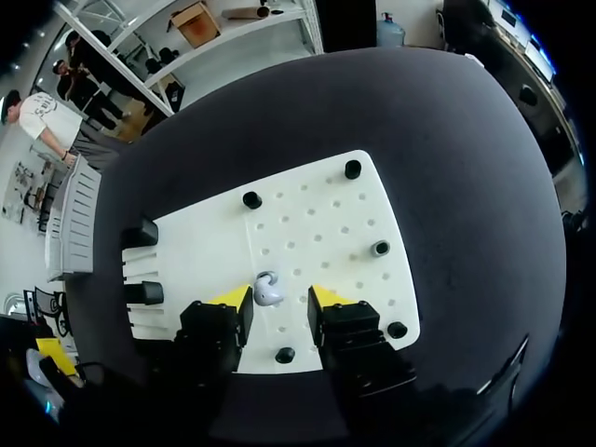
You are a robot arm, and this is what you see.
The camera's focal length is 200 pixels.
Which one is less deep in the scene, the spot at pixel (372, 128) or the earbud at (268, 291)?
The earbud at (268, 291).
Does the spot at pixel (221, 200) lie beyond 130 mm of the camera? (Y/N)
Y.
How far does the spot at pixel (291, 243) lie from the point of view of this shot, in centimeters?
14.4 cm.
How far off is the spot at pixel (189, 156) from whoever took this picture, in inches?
8.0 in.
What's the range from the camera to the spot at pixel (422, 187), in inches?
5.3 in.
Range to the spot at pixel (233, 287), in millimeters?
145 mm.
